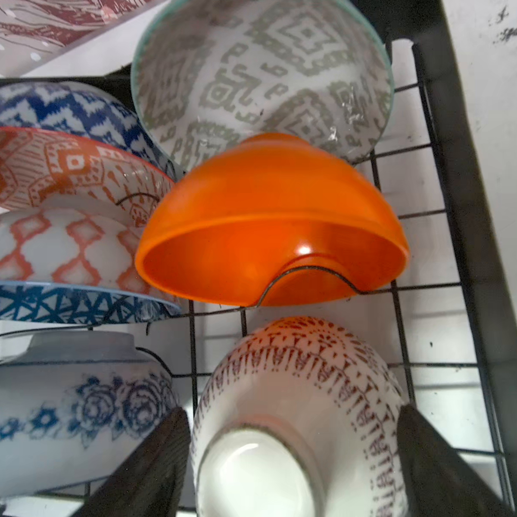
If this photo were mirrored left to right, would the blue-white floral bowl @ column 43, row 422 end up on the right half?
=> Yes.
Suppose the blue-white floral bowl @ column 43, row 422 and a cup placed at the exact middle of the image trade positions. Which way does the blue-white floral bowl @ column 43, row 422 travel, right or left?
=> Right.
Suppose a camera move to centre the dish rack @ column 437, row 322 is too large. Which side of centre will the dish rack @ column 437, row 322 end up on, right or left?
=> Left.
Suppose the dish rack @ column 437, row 322 gets bumped leftward in the photo. Does that move it toward the centre?
=> Yes.
